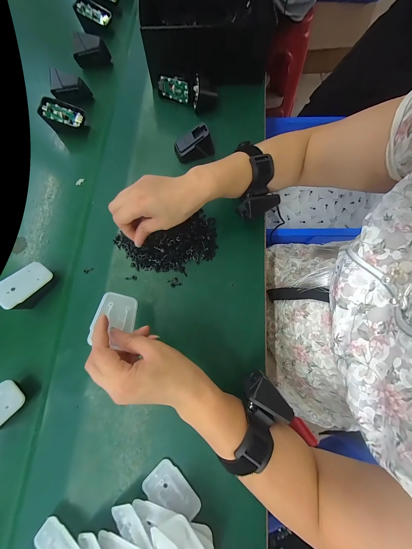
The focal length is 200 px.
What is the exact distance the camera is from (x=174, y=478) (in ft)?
0.82

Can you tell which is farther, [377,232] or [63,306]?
[63,306]

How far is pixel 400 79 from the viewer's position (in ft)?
1.94

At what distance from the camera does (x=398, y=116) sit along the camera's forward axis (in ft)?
0.61

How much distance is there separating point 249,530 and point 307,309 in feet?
0.95

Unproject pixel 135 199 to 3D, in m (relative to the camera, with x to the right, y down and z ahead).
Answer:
(-0.083, -0.089, 0.237)

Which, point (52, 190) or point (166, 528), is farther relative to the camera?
point (52, 190)

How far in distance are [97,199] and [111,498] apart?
0.43 m

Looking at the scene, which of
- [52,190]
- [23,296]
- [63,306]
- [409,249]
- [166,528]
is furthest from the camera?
[52,190]

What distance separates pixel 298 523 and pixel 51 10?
2.12 metres

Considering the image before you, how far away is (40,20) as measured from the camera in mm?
1124

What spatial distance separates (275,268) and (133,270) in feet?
0.97

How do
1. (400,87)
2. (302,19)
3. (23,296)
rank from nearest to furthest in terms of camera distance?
(23,296), (400,87), (302,19)

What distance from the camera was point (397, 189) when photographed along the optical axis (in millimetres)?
183

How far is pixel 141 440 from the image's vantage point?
26.1cm

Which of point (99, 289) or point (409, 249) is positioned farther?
point (99, 289)

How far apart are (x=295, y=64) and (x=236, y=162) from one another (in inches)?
46.04

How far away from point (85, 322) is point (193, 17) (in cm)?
65.1

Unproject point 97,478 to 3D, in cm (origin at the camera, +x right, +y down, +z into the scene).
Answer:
(-13.5, 25.5, 25.0)

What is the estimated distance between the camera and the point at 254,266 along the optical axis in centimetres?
33.2

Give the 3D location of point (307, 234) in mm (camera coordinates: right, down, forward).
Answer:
(267, -104, 526)

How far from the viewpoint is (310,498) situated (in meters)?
0.20

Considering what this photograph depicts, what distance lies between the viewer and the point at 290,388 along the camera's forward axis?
14.77 inches
